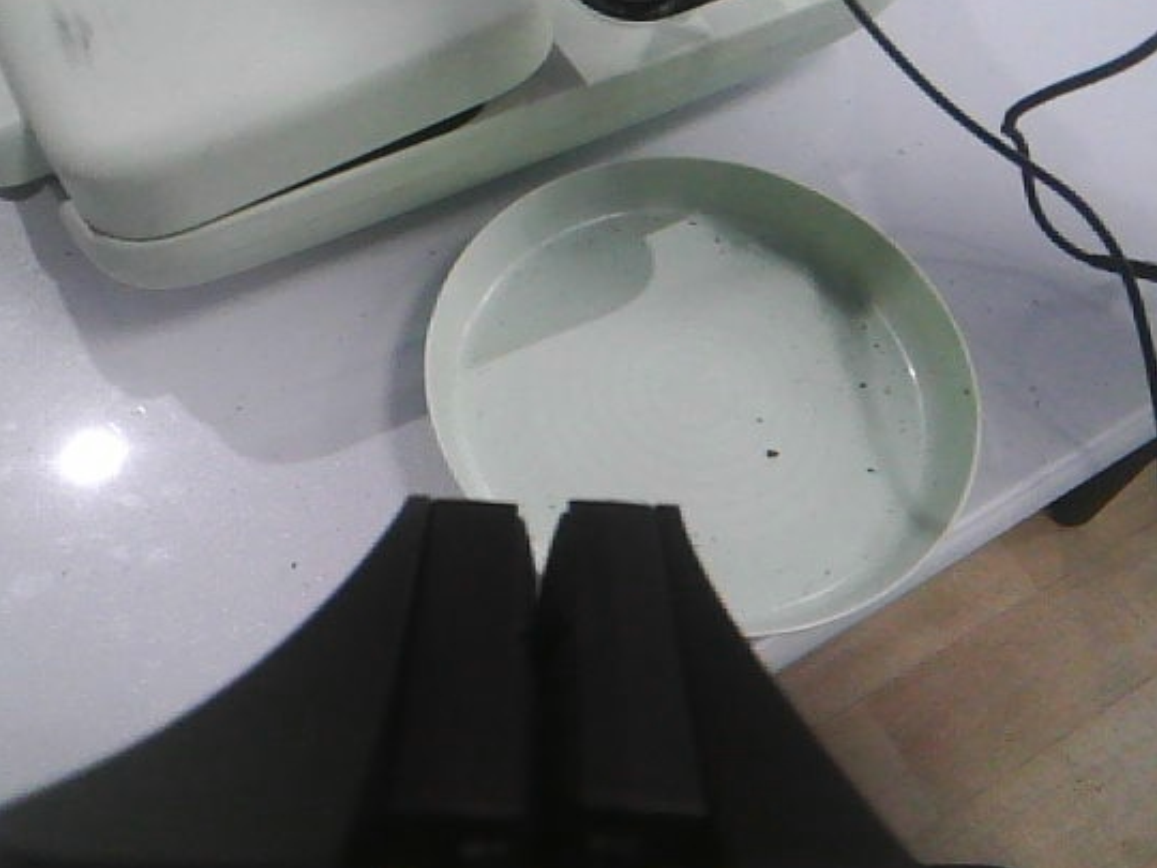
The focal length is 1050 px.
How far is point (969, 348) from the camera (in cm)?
38.7
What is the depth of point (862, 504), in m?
0.346
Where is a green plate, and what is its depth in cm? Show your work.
Location: (686, 333)
Opposite edges: (446, 284), (969, 483)
Span in pixels = sqrt((969 - 446)^2 + (483 - 284)^2) = 560 px
Real span ≈ 18.4 cm
Distance from the camera = focal length * real span / span in pixels = 1050 * 18.4 / 560 = 34.5 cm
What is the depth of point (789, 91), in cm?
45.5
